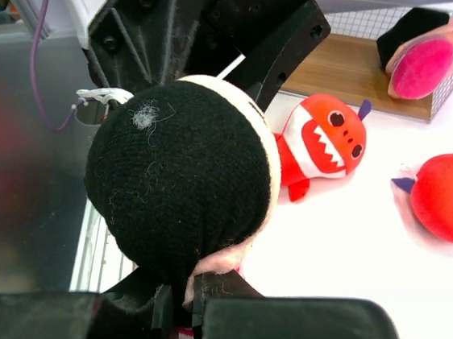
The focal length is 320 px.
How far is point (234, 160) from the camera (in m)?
0.090
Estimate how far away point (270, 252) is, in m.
0.452
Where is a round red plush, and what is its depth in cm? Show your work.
Location: (434, 196)
Endpoints: (434, 157), (434, 234)
Apparent size = 234 - 157 = 77 px
Actual size ≈ 10.3 cm
Distance = focal length × actual size / apparent size = 320 × 10.3 / 77 = 42.8 cm
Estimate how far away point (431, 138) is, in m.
0.521
